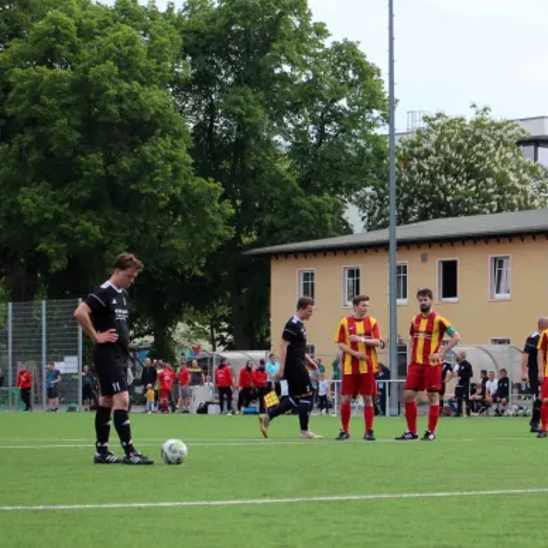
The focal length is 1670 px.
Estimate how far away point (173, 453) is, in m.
15.883
